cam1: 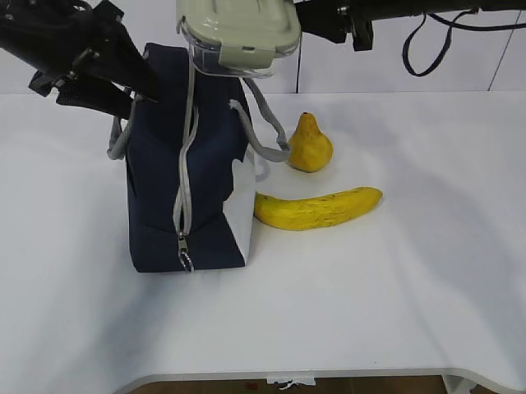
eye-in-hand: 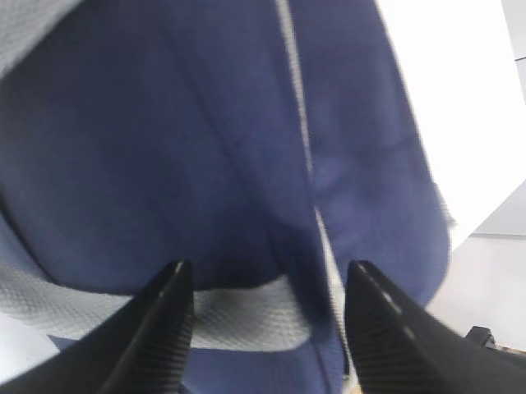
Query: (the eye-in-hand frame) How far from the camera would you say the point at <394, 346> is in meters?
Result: 0.083 metres.
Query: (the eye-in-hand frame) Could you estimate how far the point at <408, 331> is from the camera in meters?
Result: 0.080 metres.
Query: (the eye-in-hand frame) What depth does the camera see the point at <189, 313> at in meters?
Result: 0.112 metres.
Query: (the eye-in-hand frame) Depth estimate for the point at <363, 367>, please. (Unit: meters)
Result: 0.104 metres.
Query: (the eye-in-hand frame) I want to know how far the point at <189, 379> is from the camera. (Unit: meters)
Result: 0.139 metres.
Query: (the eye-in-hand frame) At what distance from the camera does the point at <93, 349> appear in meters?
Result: 0.074 metres.
